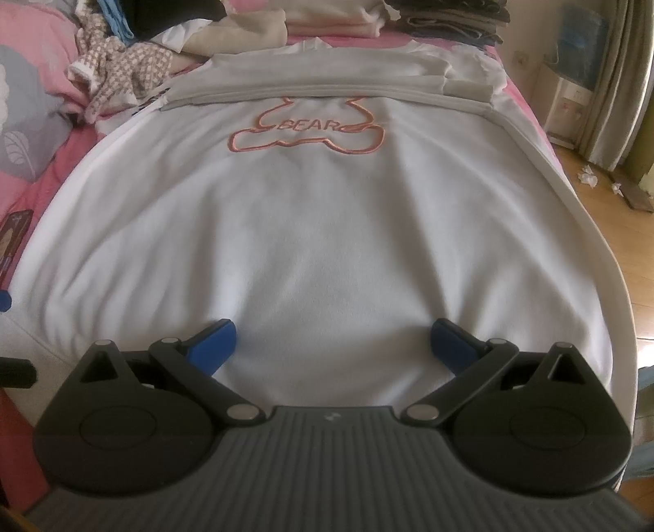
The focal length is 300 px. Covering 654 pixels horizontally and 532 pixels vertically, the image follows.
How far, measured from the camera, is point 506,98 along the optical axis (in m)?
0.287

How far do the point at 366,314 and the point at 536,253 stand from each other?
128mm

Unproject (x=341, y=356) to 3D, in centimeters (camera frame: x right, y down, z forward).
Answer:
(0.4, 5.0, 15.2)

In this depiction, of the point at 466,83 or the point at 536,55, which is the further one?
the point at 536,55

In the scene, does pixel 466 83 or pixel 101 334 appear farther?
pixel 466 83

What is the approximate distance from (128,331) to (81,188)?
0.667 ft

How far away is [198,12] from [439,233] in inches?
21.77

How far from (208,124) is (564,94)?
1.546 meters

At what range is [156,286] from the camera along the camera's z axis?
181 millimetres

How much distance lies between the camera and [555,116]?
110.3 centimetres

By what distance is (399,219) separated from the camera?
200 mm

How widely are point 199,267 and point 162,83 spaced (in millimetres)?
413

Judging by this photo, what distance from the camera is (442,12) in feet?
1.312

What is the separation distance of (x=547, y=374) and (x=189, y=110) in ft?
1.358

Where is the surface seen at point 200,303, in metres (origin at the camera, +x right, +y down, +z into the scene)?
(-0.080, 0.028, 0.172)

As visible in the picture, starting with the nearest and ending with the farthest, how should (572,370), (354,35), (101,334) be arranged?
(572,370), (101,334), (354,35)

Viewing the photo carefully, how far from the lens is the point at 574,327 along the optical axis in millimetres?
145

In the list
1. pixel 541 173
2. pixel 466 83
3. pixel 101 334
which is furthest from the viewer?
pixel 466 83

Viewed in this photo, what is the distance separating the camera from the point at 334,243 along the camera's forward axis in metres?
0.194

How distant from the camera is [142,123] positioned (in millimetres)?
306

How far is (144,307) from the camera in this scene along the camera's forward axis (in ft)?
0.566

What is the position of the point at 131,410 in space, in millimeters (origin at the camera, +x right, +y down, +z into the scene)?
(-44, 33, 50)
